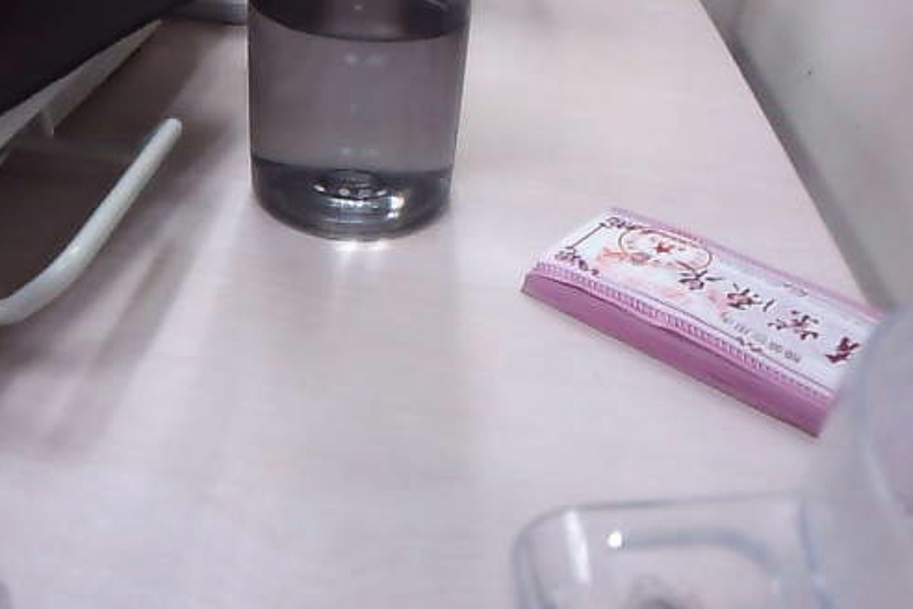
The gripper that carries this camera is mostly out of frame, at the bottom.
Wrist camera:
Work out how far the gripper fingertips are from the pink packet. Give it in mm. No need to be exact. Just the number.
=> 177
